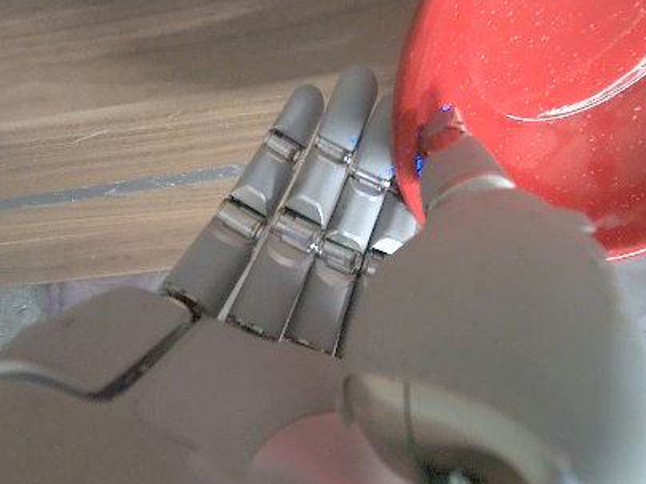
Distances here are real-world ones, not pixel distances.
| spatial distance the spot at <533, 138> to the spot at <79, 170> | 30.6 centimetres |
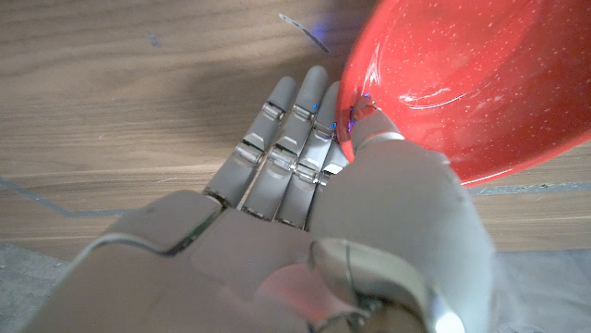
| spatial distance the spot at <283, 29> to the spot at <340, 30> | 3.5 centimetres |
